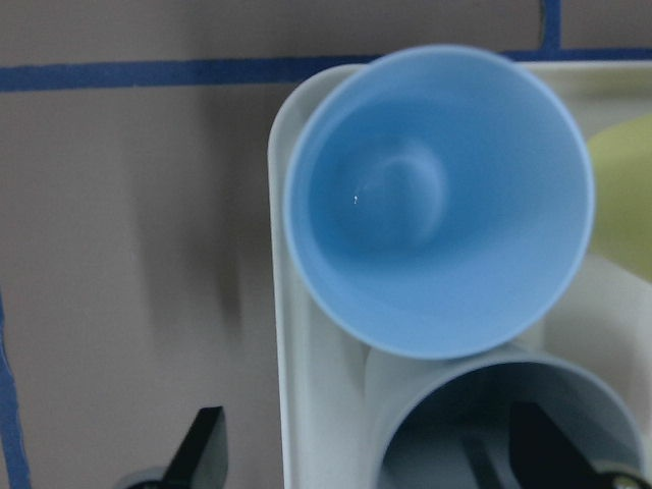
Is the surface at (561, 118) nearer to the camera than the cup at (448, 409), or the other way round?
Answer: The surface at (561, 118), it seems.
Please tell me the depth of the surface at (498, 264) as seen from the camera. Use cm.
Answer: 14.2 cm from the camera.
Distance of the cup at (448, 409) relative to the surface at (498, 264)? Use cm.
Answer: I get 9.4 cm.
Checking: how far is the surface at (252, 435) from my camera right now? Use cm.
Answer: I'd say 20.9 cm.
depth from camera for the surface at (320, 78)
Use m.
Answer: Its depth is about 0.181 m.
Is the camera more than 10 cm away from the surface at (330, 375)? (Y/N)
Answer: Y.
